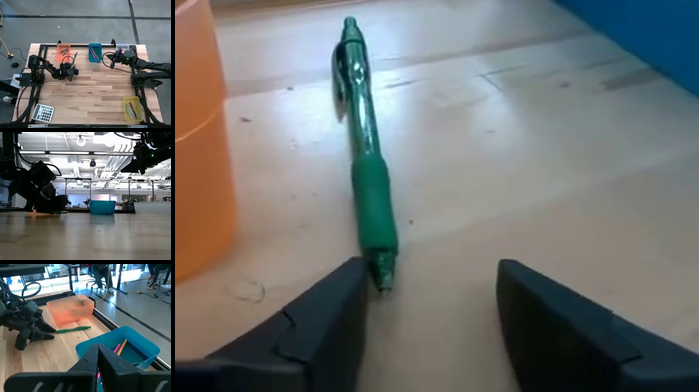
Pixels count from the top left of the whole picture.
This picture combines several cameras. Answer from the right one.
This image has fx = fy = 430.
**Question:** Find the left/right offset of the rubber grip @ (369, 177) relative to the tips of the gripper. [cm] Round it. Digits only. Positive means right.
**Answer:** -2

